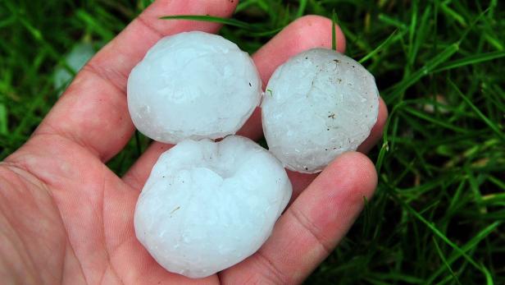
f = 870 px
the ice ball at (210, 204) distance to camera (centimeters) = 27.1
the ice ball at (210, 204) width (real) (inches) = 2.0
